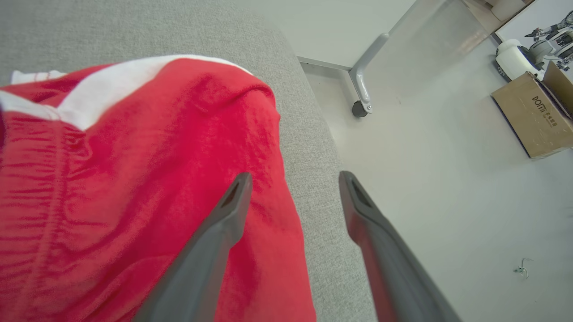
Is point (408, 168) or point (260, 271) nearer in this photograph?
point (260, 271)

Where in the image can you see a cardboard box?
[533,116]

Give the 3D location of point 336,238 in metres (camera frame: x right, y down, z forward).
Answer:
(0.042, 0.065, 0.182)

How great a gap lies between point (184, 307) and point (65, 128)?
0.09 metres

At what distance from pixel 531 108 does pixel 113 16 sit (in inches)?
87.78

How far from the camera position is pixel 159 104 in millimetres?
102

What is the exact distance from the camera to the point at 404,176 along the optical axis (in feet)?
2.94

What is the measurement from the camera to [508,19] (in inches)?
110.05

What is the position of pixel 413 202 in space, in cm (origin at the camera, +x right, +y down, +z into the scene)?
(50.3, 16.9, 85.6)

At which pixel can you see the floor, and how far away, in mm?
[447, 201], 941 mm

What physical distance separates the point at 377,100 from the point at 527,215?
3.601 ft

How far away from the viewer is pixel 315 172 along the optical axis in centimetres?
20.0

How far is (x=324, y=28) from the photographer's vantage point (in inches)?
26.77

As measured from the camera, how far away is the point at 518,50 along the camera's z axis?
6.373 feet

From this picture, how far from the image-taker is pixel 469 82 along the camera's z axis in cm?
162.1

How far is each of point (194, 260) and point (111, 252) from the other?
4.4cm

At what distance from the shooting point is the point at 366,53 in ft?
2.62

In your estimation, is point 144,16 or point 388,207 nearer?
point 144,16

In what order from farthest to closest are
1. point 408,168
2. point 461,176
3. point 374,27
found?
1. point 461,176
2. point 408,168
3. point 374,27
